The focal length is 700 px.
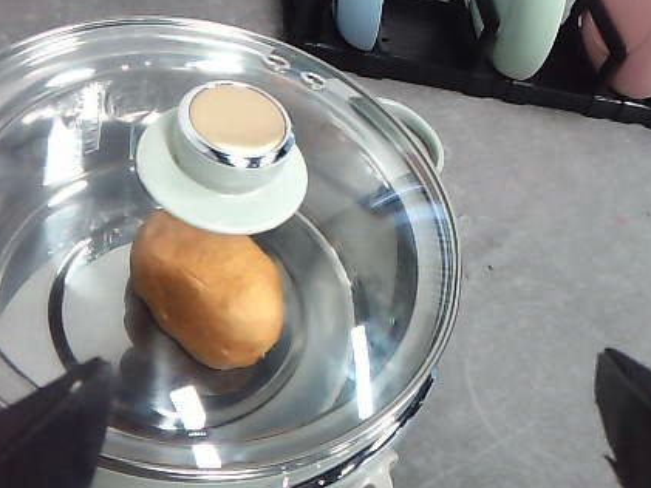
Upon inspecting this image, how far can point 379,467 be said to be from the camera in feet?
1.009

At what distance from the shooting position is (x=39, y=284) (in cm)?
37.4

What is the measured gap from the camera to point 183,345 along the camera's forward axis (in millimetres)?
362

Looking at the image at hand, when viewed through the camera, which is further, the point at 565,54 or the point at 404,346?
the point at 565,54

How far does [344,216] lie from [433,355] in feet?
0.420

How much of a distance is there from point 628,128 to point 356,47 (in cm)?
31.5

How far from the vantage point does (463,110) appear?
645mm

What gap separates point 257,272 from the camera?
1.151 feet

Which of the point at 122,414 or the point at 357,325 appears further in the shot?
the point at 357,325

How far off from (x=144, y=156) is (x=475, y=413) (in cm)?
28.6

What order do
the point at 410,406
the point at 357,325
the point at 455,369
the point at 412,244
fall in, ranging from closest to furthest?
the point at 410,406
the point at 412,244
the point at 357,325
the point at 455,369

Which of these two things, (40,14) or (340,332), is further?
(40,14)

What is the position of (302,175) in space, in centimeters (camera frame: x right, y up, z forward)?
(-1.0, 3.0, 30.5)

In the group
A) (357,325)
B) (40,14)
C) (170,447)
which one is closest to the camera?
(170,447)

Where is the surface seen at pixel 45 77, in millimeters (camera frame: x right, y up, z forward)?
(-133, 80, 341)

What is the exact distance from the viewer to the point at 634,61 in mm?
644

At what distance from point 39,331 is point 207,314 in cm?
8.9

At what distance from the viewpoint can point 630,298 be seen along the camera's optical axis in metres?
0.565

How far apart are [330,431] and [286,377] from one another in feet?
0.379

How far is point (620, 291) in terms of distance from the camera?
1.860ft

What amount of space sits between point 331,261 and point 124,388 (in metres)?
0.140

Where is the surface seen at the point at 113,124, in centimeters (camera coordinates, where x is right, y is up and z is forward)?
(-11.4, 6.5, 38.3)

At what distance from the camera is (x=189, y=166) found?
27.6 centimetres
